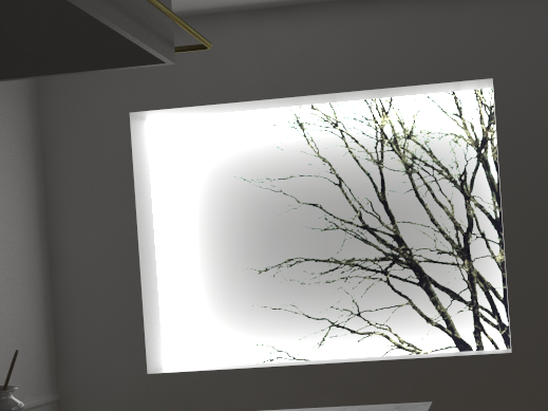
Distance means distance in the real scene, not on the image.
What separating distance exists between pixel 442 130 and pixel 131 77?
1.54 metres

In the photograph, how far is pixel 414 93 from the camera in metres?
4.52

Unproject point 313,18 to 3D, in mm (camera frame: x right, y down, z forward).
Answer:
(188, -872, 4474)

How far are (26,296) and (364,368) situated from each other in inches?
62.7

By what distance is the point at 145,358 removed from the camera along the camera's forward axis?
4552 mm

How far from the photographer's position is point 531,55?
166 inches

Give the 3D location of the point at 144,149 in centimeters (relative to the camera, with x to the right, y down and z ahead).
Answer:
(-64, -27, 480)

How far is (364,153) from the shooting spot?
15.7ft

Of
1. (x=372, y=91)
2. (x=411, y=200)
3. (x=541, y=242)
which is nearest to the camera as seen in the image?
(x=541, y=242)

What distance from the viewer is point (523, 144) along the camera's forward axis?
420 cm

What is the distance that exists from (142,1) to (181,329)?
3460 millimetres

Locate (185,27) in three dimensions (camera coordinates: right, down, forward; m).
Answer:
(-0.15, -0.31, 1.68)

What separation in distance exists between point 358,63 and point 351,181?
2.16 feet

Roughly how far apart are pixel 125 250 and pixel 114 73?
2.81 ft

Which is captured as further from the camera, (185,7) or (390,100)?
(390,100)

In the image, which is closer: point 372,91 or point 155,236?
point 372,91

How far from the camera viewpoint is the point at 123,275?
181 inches

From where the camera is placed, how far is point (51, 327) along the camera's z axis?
15.2 ft

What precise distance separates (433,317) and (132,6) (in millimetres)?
3334

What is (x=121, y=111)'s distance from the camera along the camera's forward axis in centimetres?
467

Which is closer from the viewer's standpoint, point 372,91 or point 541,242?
point 541,242

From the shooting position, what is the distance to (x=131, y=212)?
462cm

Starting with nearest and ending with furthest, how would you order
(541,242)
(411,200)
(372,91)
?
(541,242) → (372,91) → (411,200)
